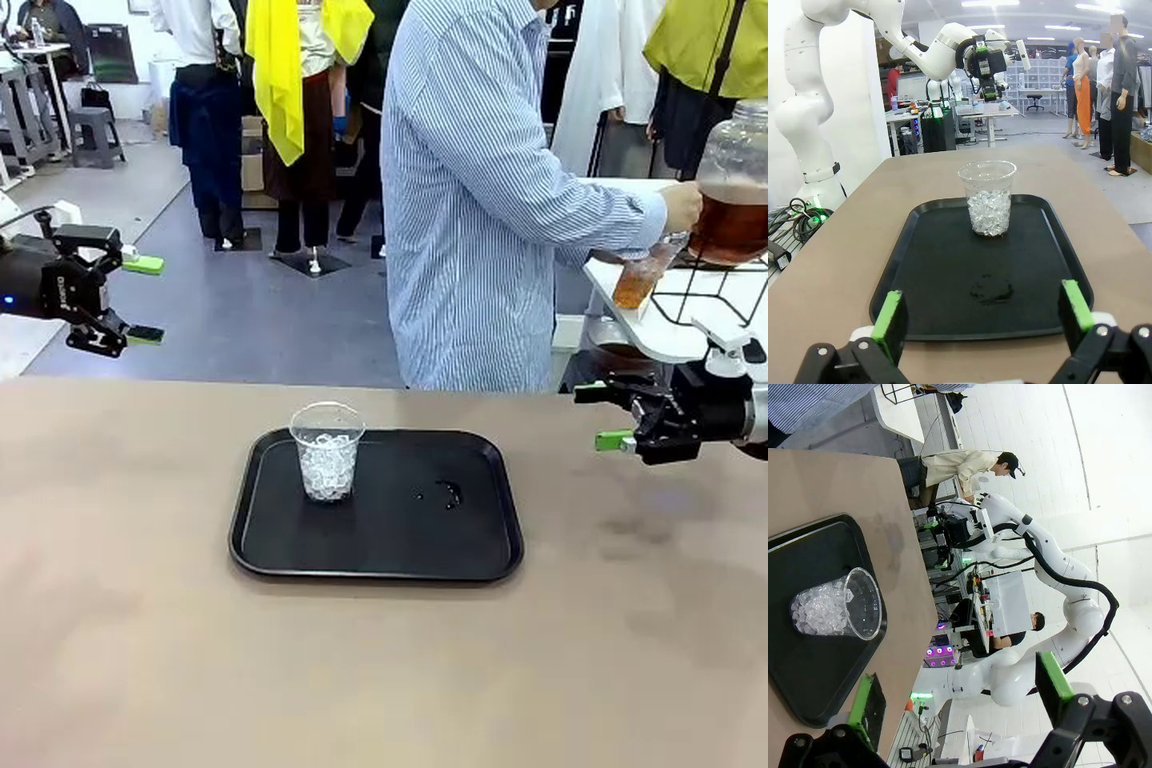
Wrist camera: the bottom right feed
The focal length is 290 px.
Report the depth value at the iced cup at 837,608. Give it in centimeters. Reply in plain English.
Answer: The estimated depth of the iced cup at 837,608 from the camera is 31.9cm.
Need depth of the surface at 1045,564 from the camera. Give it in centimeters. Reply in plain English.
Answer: From where the picture was taken, the surface at 1045,564 is about 82.2cm away.
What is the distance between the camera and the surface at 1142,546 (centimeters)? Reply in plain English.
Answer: Relative to the camera, the surface at 1142,546 sits at a depth of 360.2cm.
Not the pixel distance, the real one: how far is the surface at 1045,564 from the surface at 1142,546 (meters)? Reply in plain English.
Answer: The actual distance between the surface at 1045,564 and the surface at 1142,546 is close to 3.698m.
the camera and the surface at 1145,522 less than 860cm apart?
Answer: yes
